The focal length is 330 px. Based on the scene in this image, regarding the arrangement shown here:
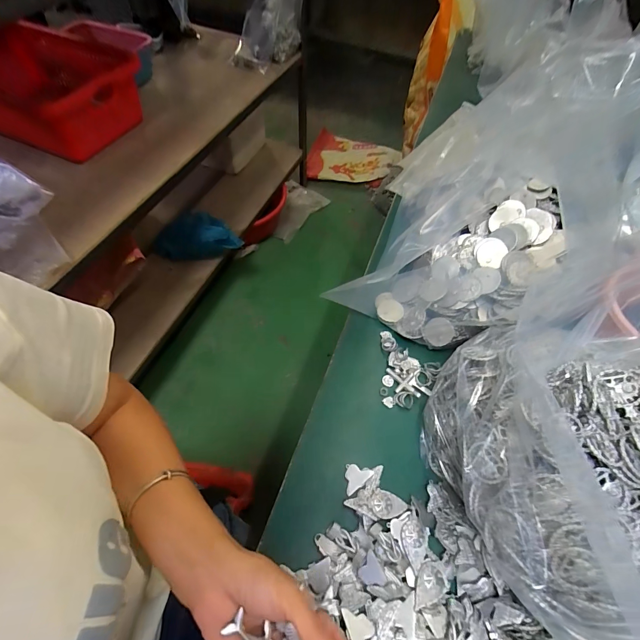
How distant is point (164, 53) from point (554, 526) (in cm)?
140.5

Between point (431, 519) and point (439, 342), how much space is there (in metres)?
0.205

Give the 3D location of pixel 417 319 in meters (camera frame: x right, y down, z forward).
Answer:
(0.131, 0.000, 0.447)

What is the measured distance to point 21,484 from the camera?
0.171 m

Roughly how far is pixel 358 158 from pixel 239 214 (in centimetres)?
73.3

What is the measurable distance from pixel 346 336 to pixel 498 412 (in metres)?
0.215

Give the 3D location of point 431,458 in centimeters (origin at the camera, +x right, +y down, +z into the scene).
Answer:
(12.7, 15.9, 38.3)

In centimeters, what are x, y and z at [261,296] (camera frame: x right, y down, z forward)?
(-23.2, -9.4, 132.0)

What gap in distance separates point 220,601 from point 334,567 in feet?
0.390

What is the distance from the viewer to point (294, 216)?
1.559 metres

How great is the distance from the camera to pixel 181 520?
0.279 meters

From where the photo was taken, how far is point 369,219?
150.0 cm

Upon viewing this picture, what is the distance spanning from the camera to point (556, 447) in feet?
0.864

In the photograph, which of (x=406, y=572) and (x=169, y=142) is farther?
(x=169, y=142)

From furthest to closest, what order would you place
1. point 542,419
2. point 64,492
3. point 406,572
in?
point 406,572
point 542,419
point 64,492

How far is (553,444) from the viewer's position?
0.263 m

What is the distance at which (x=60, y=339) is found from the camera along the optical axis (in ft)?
0.841

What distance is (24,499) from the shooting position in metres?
0.170

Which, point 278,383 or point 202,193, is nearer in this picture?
point 278,383

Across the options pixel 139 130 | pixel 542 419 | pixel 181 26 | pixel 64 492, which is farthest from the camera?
pixel 181 26

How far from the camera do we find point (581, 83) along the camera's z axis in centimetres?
44.9

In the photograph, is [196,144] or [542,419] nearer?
[542,419]

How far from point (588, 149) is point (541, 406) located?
0.408 meters
